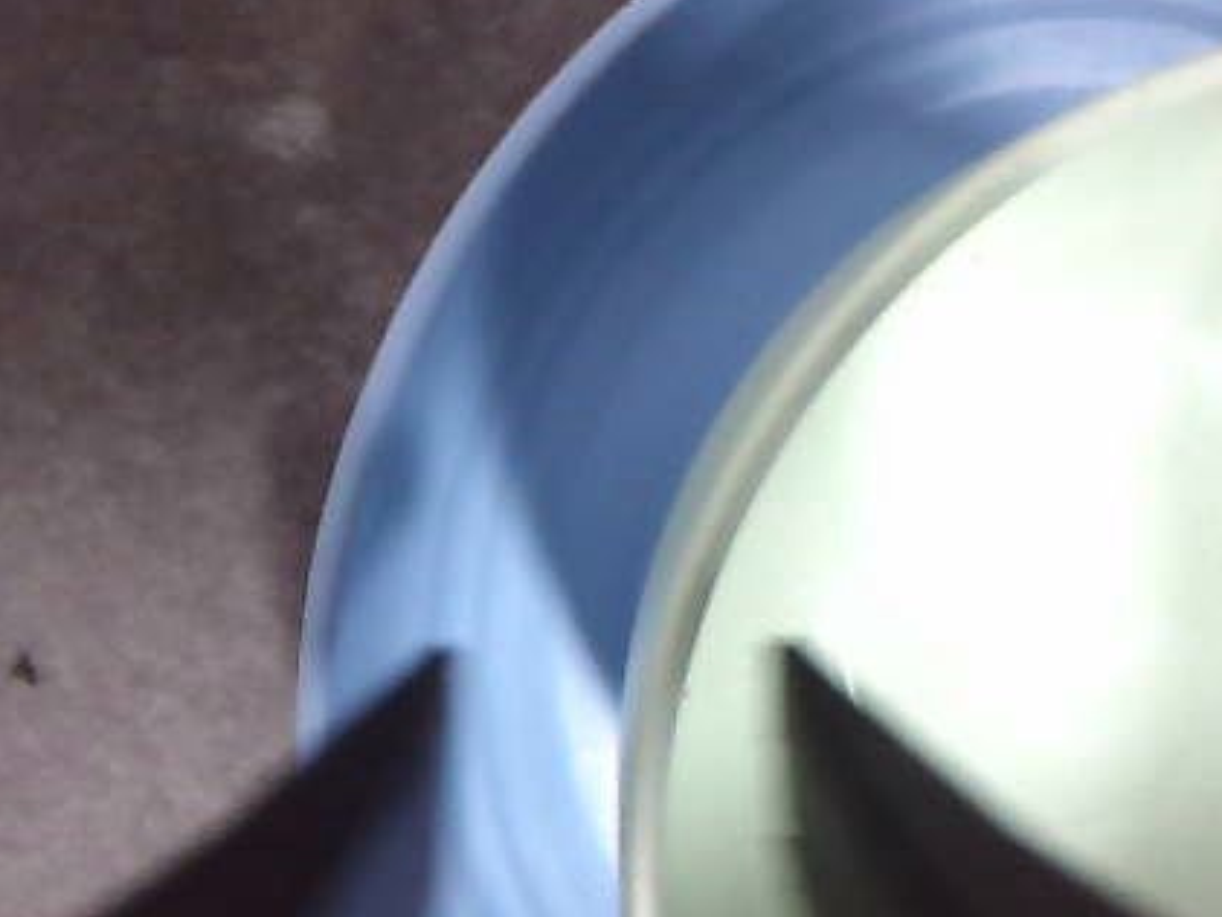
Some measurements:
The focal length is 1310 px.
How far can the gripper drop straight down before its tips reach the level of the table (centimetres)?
4.3 centimeters

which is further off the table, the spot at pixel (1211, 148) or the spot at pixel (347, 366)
The spot at pixel (1211, 148)

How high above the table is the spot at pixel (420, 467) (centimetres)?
1.8 centimeters

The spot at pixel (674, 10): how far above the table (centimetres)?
2.1 centimeters

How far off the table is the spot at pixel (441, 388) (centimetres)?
1.9 centimeters

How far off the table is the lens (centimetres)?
16.0 centimeters

